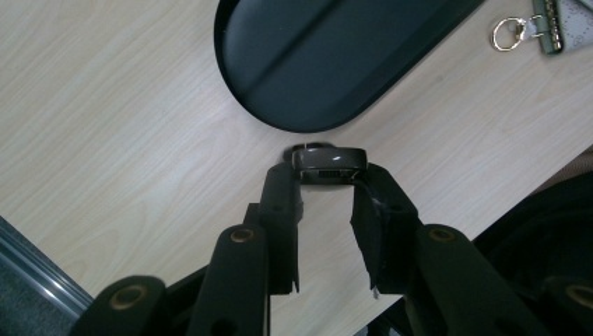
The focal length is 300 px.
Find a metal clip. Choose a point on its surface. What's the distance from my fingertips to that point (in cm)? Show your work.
Where the fingertips would meet: at (322, 188), depth: about 11.4 cm
Metal clip: at (526, 28), depth: about 26.8 cm
Forward = object depth - fingertip depth = 26.8 - 11.4 = 15.4 cm
Right of the fingertips: about 19.5 cm
Down from the fingertips: about -13.2 cm
Total distance = sqrt(forward^2 + right^2 + down^2) = sqrt(15.4^2 + 19.5^2 + (-13.2)^2) = 28.1 cm
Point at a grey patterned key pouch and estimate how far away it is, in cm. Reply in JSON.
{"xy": [561, 23], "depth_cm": 25.9}
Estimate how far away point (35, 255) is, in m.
1.011
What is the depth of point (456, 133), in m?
0.292
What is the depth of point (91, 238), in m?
0.302
